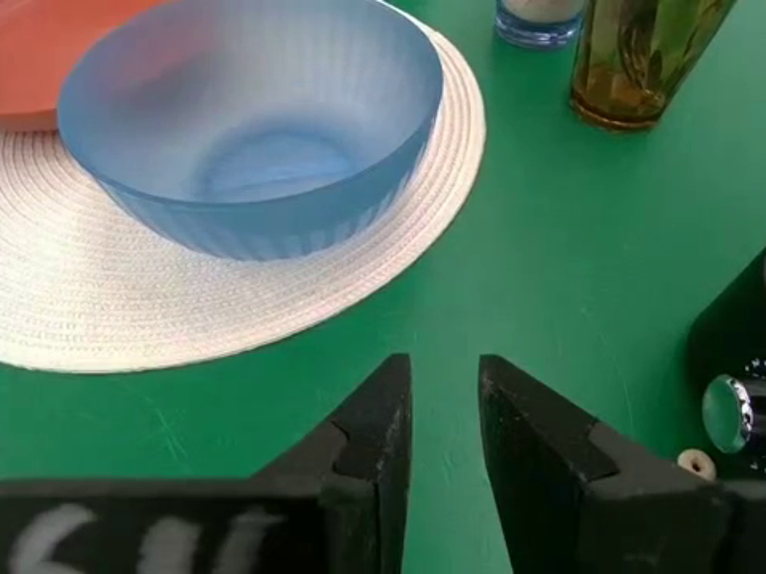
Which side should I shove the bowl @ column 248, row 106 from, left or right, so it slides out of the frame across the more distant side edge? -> Left
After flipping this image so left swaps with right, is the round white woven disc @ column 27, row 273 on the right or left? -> Right
